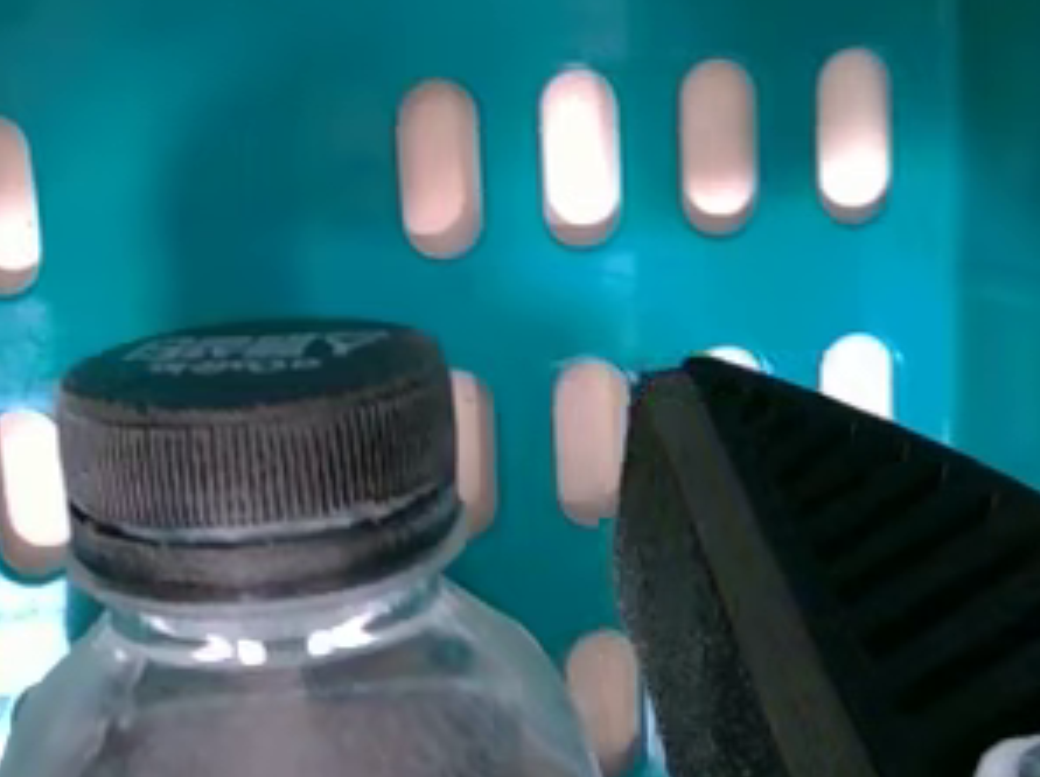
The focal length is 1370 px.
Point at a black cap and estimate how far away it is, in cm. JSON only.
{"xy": [243, 460], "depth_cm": 12.2}
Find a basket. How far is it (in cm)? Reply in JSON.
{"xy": [215, 29], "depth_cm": 17.1}
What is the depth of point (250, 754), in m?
0.12
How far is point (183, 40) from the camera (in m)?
0.17
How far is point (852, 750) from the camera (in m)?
0.08
